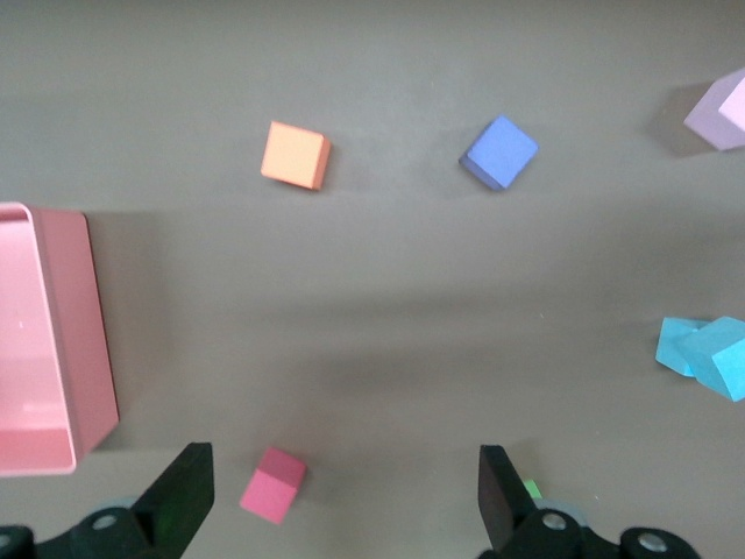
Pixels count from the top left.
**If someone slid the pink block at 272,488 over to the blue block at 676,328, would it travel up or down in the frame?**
up

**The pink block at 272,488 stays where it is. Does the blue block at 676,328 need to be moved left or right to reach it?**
left

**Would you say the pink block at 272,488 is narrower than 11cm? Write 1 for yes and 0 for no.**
1

